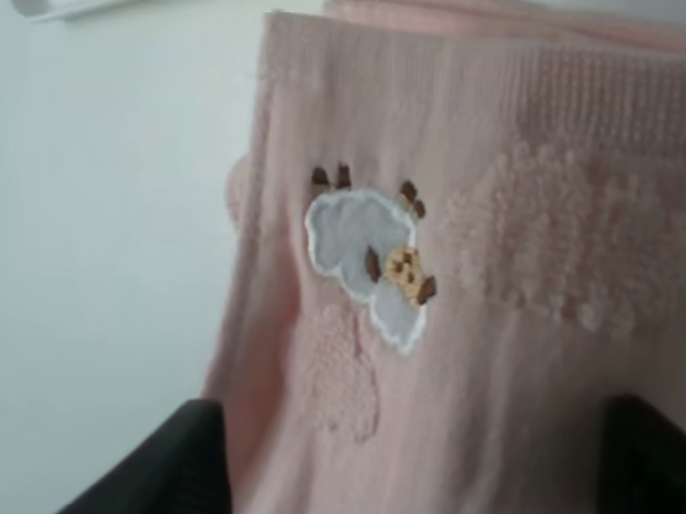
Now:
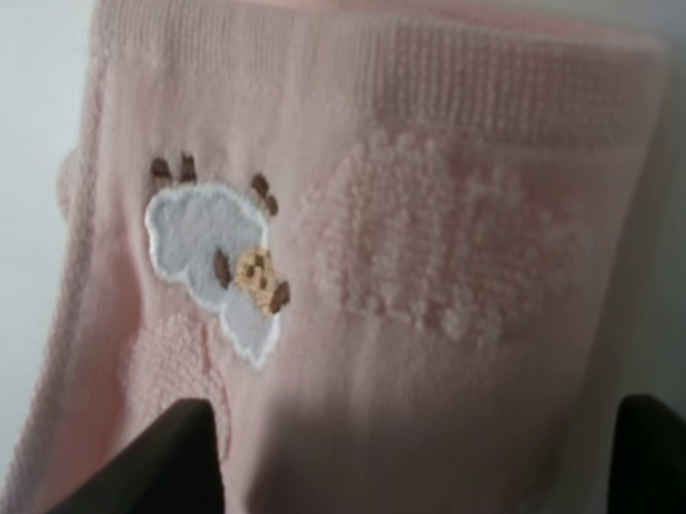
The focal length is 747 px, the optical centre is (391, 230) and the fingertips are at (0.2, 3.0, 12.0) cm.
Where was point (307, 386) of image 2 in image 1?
[451, 371]
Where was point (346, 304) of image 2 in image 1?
[488, 297]
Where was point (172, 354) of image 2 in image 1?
[327, 340]
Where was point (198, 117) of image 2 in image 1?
[353, 132]
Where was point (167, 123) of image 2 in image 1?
[326, 137]
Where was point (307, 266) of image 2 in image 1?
[453, 263]
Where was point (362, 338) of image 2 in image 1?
[502, 328]
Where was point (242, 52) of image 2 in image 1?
[394, 74]
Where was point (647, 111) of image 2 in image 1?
out of view
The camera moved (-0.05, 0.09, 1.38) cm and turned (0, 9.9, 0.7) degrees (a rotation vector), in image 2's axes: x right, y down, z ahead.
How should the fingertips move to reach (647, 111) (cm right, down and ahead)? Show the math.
Match in image 1: out of view, so can't triangulate
Depth by eye ≈ 10.9 cm
Right of the camera = (x - centre x) · depth / focal length = (647 - 391) · 10.9 / 747 = 3.7 cm
Down from the camera = (y - centre y) · depth / focal length = (111 - 230) · 10.9 / 747 = -1.7 cm
Offset = (right, down, depth) - fingertips = (3.7, -1.7, 10.9) - (0.2, 3.0, 12.0) = (3.5, -4.7, -1.1) cm
Would closing now pinch that exact spot? no
